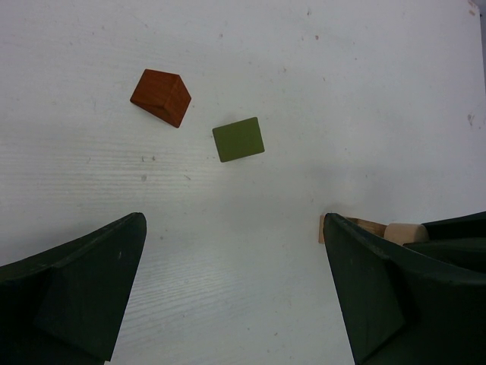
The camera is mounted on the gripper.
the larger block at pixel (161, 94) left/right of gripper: Left
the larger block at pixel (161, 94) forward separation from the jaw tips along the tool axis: 0.10 m
